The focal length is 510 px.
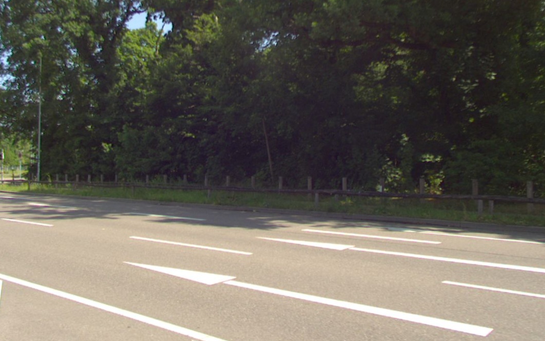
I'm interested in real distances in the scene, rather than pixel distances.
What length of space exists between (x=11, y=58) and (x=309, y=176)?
31.7m

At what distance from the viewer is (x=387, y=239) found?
33.6ft

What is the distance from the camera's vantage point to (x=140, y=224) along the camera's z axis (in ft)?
40.3

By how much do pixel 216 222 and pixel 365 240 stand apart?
4.54 metres

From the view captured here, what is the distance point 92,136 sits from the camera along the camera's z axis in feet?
120

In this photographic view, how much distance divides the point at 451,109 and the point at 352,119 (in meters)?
4.38

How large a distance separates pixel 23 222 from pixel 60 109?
93.3 ft

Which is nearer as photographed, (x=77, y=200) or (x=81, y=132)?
(x=77, y=200)

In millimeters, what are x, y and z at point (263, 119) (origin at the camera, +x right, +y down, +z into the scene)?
(-469, -2364, 24470)

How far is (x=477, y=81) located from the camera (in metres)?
23.0

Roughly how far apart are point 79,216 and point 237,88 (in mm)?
13332

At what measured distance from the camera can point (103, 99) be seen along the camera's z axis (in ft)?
116

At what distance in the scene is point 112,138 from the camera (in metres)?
34.5

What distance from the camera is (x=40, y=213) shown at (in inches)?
603

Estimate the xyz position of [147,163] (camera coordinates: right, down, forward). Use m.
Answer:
(-7.10, -0.41, 28.48)

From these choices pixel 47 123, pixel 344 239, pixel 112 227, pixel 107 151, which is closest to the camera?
pixel 344 239

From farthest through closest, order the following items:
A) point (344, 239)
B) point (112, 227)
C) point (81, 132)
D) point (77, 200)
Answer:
point (81, 132) > point (77, 200) > point (112, 227) > point (344, 239)

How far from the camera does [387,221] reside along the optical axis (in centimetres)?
1450

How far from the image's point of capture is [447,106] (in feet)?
79.0

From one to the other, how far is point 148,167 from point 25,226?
17.2m

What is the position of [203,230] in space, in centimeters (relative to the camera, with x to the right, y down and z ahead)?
(-152, 127, 1105)

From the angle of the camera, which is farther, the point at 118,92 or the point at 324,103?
the point at 118,92

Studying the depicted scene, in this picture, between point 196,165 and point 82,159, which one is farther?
point 82,159
